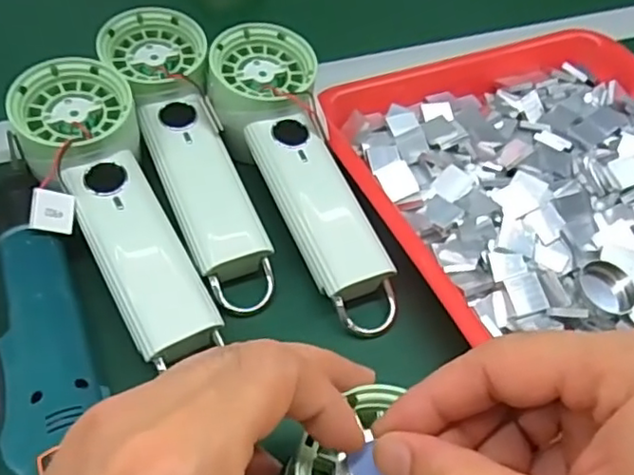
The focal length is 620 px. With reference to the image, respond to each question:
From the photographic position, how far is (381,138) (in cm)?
39.9

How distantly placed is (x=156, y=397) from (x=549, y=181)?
288 mm

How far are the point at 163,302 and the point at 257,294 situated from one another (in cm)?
5.3

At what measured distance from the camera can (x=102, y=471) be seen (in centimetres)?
15.1

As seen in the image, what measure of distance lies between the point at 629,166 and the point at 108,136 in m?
0.313

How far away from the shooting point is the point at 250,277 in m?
0.330

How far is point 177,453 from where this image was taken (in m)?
0.151

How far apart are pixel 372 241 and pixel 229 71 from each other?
13.7cm

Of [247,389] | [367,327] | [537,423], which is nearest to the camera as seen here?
[247,389]

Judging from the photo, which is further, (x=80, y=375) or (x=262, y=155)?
(x=262, y=155)

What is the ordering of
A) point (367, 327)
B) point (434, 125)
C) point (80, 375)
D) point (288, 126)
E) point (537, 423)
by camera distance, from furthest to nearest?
1. point (434, 125)
2. point (288, 126)
3. point (367, 327)
4. point (80, 375)
5. point (537, 423)

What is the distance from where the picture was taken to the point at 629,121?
1.391 feet

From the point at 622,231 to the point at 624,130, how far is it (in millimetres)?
111

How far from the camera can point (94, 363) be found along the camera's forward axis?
0.932 ft

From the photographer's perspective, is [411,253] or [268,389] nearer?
[268,389]

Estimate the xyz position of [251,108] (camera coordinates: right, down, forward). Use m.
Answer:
(-0.037, -0.074, 0.357)

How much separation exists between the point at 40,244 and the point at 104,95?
9.7 cm

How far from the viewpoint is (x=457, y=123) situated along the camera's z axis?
1.326 ft

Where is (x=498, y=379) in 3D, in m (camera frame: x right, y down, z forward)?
(0.055, 0.043, 0.190)

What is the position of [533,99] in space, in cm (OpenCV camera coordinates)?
(15.2, -9.7, 43.8)

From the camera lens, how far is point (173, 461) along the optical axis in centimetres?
14.9

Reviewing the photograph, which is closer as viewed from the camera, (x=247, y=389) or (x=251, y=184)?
(x=247, y=389)

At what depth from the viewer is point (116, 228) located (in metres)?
0.311
